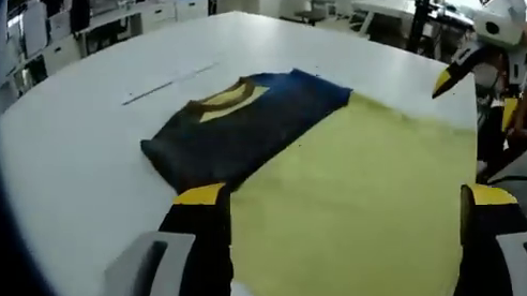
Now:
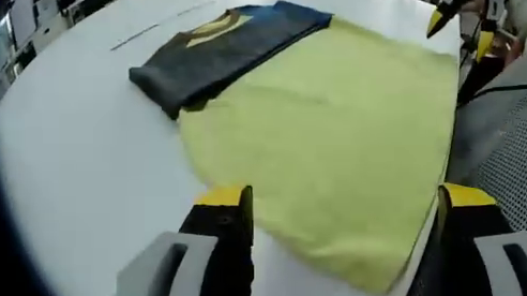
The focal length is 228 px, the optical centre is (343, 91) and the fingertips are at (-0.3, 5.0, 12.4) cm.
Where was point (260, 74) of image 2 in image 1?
[279, 163]
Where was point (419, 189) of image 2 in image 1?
[437, 285]
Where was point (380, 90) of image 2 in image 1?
[402, 183]
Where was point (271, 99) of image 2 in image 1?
[292, 196]
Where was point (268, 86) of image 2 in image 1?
[287, 179]
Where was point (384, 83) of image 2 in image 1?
[405, 173]
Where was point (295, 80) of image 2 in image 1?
[315, 172]
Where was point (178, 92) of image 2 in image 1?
[193, 180]
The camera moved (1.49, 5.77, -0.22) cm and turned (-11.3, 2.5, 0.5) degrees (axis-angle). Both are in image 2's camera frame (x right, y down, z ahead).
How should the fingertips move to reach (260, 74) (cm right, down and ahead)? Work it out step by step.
In image 1: (279, 163)
Lens distortion: too large to triangulate
Estimated depth ≈ 26.3 cm
Right of the camera ≈ -10.0 cm
Down from the camera ≈ -2.0 cm
From the fingertips = (right, down, depth) - fingertips = (-10.0, -2.0, 26.3) - (-0.3, 5.0, 12.4) = (-9.7, -7.0, 13.9) cm
If I closed now, would that point be between the fingertips? no
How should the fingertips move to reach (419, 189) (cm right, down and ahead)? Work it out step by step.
In image 1: (437, 285)
Lens distortion: too large to triangulate
Estimated depth ≈ 17.4 cm
Right of the camera ≈ 6.5 cm
Down from the camera ≈ 8.4 cm
From the fingertips = (right, down, depth) - fingertips = (6.5, 8.4, 17.4) - (-0.3, 5.0, 12.4) = (6.8, 3.4, 5.0) cm
If I closed now, would that point be between the fingertips? no
